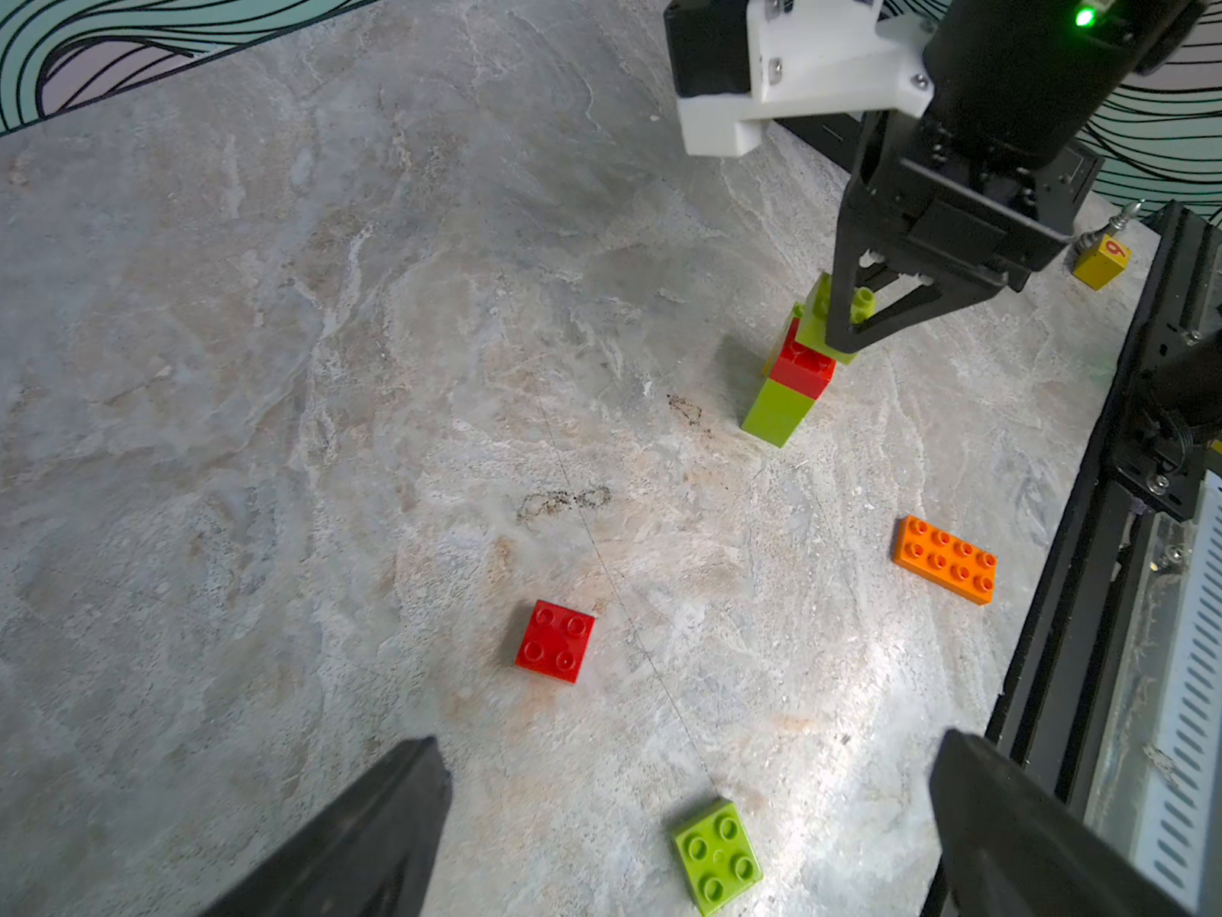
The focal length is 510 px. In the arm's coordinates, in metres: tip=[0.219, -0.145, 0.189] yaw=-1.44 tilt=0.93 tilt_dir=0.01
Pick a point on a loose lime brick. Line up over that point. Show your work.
Loose lime brick: at (716, 857)
Spot straight below the gripper: (626, 743)
Error right in the picture ~ 0.044 m
Error up in the picture ~ -0.045 m
Picture right, in the arm's axes = (cos(yaw), sin(yaw)) = (cos(-1.44), sin(-1.44)) = (0.130, -0.991)
Picture up, in the arm's axes = (-sin(yaw), cos(yaw)) = (0.991, 0.130)
Move = error right * picture right + error up * picture up = 0.044 * (0.130, -0.991) + (-0.045) * (0.991, 0.130) = (-0.039, -0.049) m
New position = tip + move = (0.219, -0.145) + (-0.039, -0.049) = (0.180, -0.194) m
Length of the move = sqrt((-0.039)**2 + (-0.049)**2) = 0.063 m
Already lined up (within 0.02 m)? 0.063 >= 0.02, so no
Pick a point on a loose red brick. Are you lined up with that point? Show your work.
Loose red brick: at (555, 640)
Spot straight below the gripper: (626, 743)
Error right in the picture ~ -0.039 m
Error up in the picture ~ 0.043 m
Picture right, in the arm's axes = (cos(yaw), sin(yaw)) = (cos(-1.44), sin(-1.44)) = (0.130, -0.991)
Picture up, in the arm's axes = (-sin(yaw), cos(yaw)) = (0.991, 0.130)
Move = error right * picture right + error up * picture up = -0.039 * (0.130, -0.991) + 0.043 * (0.991, 0.130) = (0.038, 0.044) m
New position = tip + move = (0.219, -0.145) + (0.038, 0.044) = (0.257, -0.101) m
Length of the move = sqrt(0.038**2 + 0.044**2) = 0.058 m
Lined up (within 0.02 m)? 0.058 >= 0.02, so no
